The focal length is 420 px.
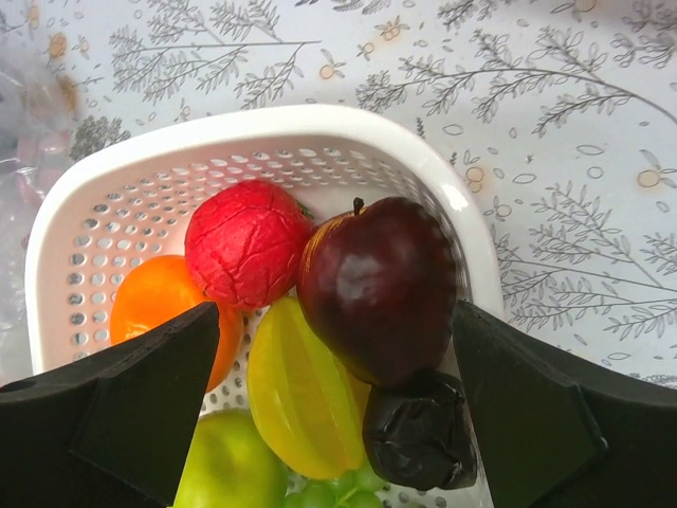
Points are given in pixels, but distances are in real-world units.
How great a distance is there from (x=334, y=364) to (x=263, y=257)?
2.47 inches

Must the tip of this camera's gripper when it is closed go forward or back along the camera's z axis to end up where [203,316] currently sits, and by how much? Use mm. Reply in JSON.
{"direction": "back", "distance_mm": 18}

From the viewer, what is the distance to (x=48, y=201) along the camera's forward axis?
210mm

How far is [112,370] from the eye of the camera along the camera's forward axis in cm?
8.4

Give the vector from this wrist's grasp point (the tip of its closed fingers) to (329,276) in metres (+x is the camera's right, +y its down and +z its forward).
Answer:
(-0.002, -0.012, 0.024)

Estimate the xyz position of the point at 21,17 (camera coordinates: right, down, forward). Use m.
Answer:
(-0.257, -0.196, 0.334)

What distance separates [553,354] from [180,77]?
0.938 feet

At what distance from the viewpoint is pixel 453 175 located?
5.86 inches

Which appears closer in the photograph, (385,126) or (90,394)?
(90,394)

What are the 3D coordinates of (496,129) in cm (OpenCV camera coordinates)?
(8.2, -6.7, 21.5)

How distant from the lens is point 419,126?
0.749 feet

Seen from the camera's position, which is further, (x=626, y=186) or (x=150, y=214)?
(x=150, y=214)

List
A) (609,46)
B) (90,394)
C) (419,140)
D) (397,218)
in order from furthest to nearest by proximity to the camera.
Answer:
1. (609,46)
2. (397,218)
3. (419,140)
4. (90,394)

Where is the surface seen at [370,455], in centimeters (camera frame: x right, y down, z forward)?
(1.5, 9.0, 19.0)

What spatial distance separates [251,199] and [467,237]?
4.31 inches

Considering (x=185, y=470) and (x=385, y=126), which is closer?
(x=385, y=126)

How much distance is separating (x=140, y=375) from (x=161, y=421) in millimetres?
18

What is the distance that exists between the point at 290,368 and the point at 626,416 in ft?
0.543

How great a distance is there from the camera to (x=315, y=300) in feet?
0.588

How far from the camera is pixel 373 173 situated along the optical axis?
0.641 feet

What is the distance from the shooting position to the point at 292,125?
0.162m

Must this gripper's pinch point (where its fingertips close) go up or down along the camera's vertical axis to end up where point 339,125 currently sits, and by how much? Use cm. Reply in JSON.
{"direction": "up", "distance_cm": 7.0}

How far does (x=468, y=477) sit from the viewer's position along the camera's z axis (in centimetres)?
17.6

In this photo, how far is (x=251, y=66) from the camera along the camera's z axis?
0.863ft

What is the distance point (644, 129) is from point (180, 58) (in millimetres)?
278

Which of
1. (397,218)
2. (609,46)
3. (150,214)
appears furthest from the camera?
(150,214)

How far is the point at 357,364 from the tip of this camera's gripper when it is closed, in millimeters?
44
